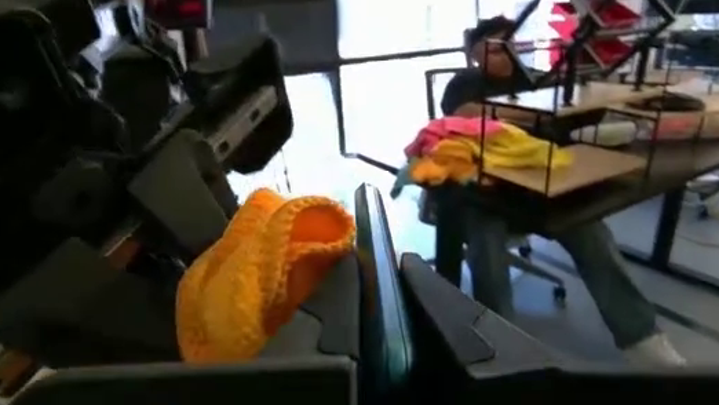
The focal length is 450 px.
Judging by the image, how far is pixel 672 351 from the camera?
1566mm

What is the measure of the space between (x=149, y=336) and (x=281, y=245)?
0.048 metres

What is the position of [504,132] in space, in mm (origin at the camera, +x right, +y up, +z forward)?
(386, 186, 1197)

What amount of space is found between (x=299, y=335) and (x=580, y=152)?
1.258 meters

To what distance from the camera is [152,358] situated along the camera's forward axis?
12.3 cm

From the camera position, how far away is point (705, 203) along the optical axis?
2834 mm

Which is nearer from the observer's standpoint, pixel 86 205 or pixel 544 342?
pixel 86 205

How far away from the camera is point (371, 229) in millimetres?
106

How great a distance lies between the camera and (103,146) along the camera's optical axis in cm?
13.0

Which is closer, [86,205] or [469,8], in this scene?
[86,205]

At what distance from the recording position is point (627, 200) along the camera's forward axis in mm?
1029

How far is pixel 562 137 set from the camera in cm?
119.9

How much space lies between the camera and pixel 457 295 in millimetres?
82

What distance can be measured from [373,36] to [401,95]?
0.550m

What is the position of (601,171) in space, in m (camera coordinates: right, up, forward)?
(0.579, 0.075, 1.081)

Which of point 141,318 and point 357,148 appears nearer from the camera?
point 141,318

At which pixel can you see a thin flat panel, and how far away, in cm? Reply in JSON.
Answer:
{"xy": [373, 294], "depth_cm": 8.4}

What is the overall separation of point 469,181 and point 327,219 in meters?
1.123
